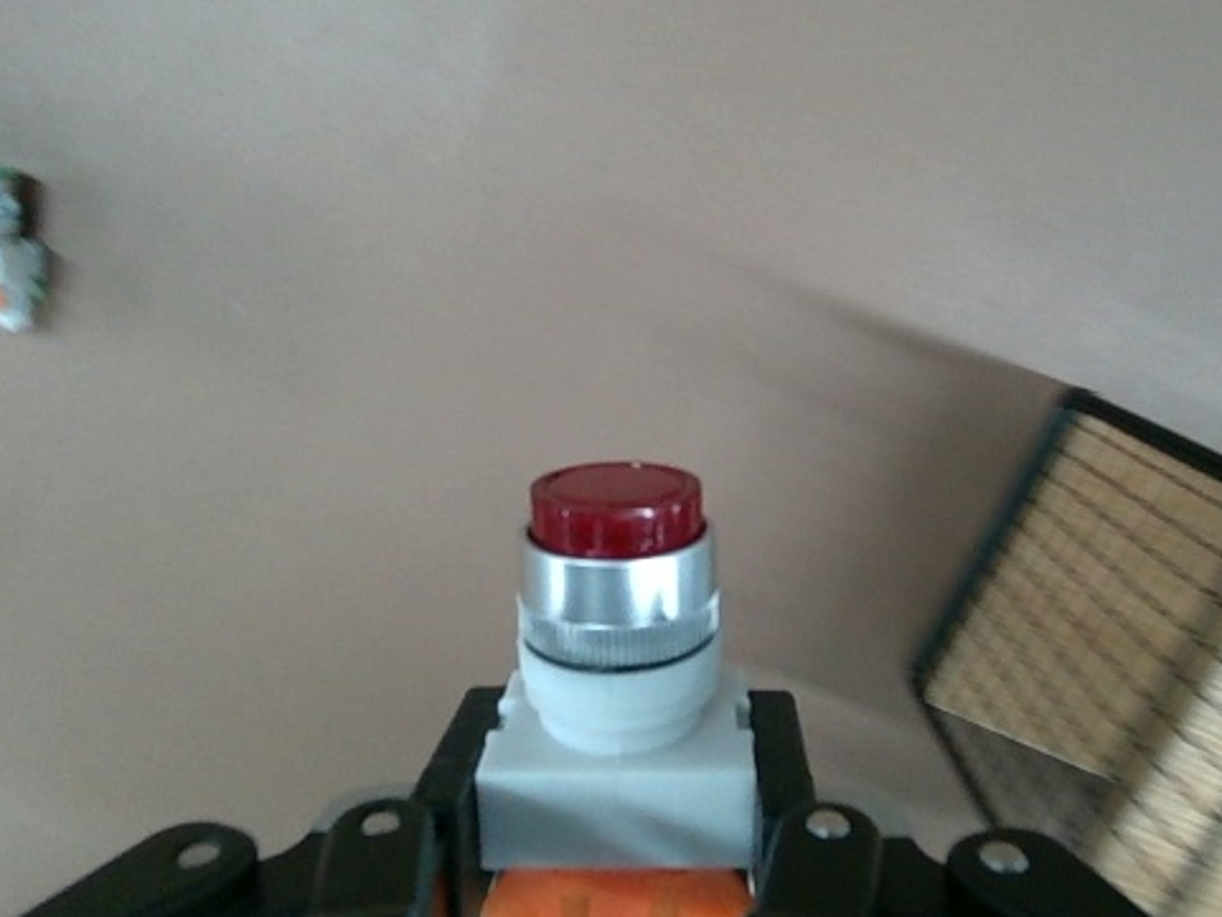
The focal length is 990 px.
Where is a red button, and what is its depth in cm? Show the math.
Location: (626, 509)
Opposite edges: (532, 510), (699, 510)
Span in pixels = 699 - 532 = 167 px
Physical span ≈ 2.2 cm
Depth = focal length * physical span / span in pixels = 990 * 2.2 / 167 = 13.0 cm
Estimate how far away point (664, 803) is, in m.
0.129
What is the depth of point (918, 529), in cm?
45.3
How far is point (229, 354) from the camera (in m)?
0.423
